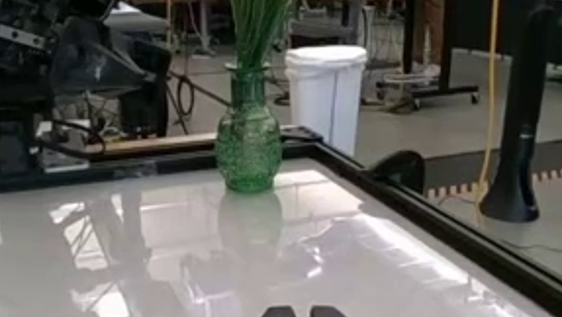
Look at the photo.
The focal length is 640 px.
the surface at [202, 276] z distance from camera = 543mm
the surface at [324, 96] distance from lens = 2370mm
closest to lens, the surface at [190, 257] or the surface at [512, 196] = The surface at [190, 257]
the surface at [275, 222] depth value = 651mm
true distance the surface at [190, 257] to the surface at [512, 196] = 2295mm
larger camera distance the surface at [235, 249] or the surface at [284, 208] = The surface at [284, 208]
